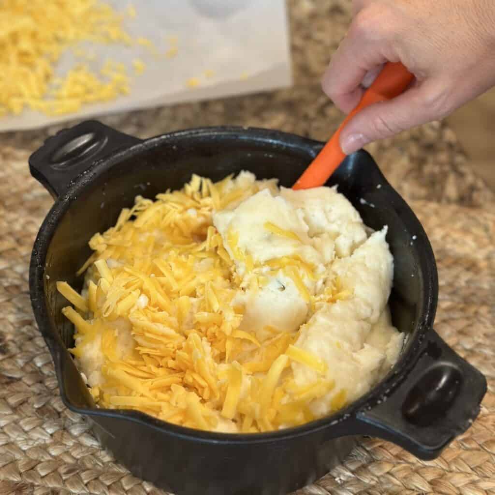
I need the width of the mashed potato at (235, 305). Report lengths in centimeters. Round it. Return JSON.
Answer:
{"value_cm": 18}
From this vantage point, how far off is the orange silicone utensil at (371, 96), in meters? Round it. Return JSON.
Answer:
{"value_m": 0.60}
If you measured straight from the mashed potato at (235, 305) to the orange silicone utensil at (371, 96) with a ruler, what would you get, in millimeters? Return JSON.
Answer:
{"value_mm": 152}
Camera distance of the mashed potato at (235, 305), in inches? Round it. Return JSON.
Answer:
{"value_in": 22}
